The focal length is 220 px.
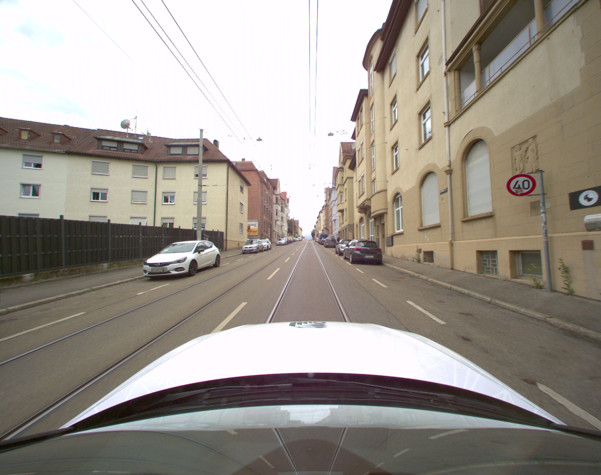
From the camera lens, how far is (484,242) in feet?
24.9

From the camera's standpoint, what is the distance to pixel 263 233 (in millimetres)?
43748

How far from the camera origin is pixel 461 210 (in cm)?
886

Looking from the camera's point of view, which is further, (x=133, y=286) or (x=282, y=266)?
(x=282, y=266)

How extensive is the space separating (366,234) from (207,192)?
1755 cm

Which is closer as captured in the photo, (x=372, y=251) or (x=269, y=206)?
(x=372, y=251)

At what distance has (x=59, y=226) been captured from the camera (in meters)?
8.26

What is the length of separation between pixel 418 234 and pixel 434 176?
3090 mm

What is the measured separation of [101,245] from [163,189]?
1703 cm

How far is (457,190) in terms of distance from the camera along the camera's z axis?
29.7 ft

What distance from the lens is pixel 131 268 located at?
11.2m

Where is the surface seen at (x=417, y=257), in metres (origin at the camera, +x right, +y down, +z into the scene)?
(6.13, 1.14, 12.17)

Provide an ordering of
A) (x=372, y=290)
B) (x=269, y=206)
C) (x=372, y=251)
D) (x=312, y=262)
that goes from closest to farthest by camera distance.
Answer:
(x=372, y=290) < (x=372, y=251) < (x=312, y=262) < (x=269, y=206)

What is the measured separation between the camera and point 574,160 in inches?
199

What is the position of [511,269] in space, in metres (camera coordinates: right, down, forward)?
(6.12, 0.98, 6.65)

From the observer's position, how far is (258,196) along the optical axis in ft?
145

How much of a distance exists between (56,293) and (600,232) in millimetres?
13335

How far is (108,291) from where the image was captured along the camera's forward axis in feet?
23.2

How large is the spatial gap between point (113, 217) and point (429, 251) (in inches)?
1138

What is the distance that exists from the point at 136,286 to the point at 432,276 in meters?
10.4

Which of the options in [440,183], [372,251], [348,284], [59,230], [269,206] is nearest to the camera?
[348,284]

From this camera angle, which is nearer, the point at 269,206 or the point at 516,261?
the point at 516,261

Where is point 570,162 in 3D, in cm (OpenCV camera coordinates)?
(609, -166, 515)
